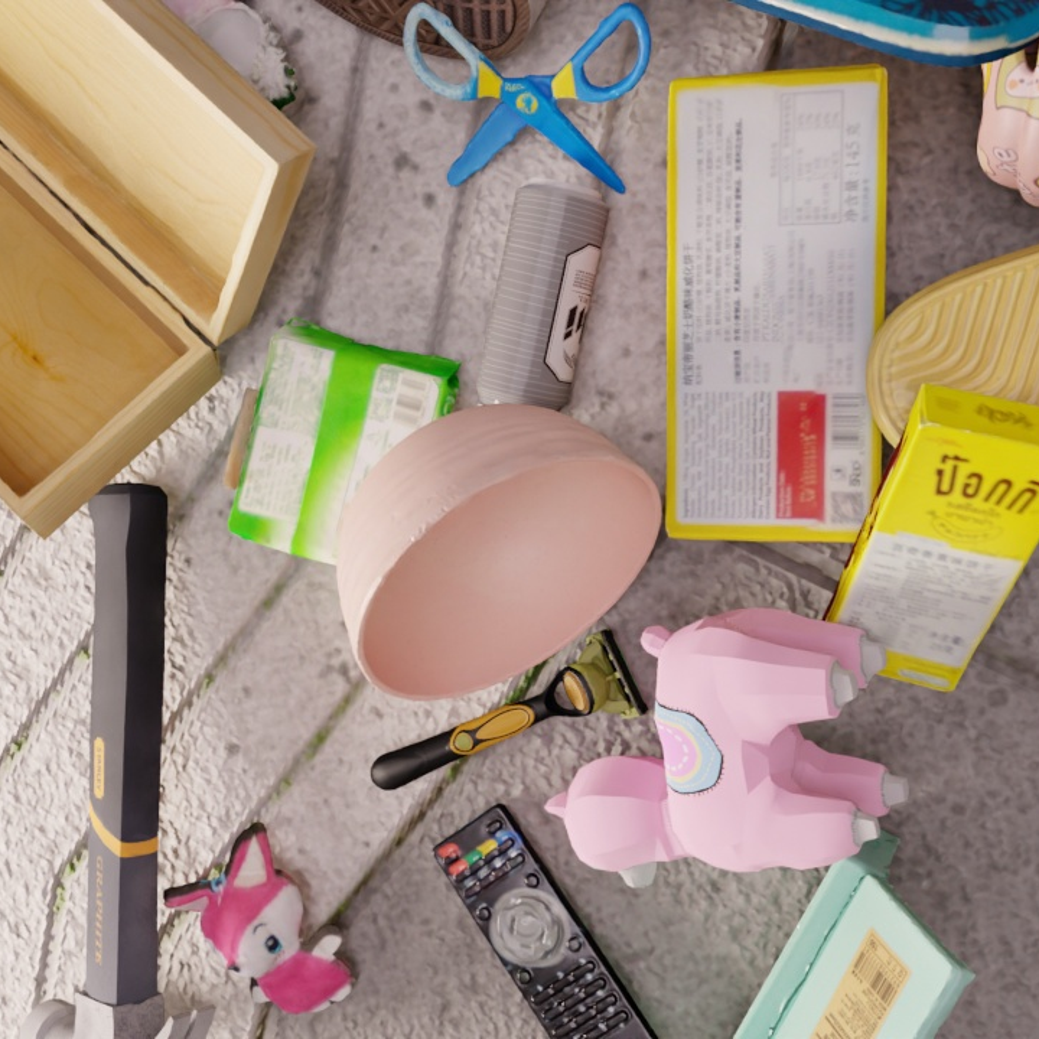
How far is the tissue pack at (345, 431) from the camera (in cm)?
64.4
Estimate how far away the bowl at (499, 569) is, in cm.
58.4
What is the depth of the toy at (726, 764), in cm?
57.9
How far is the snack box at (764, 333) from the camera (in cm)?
58.1
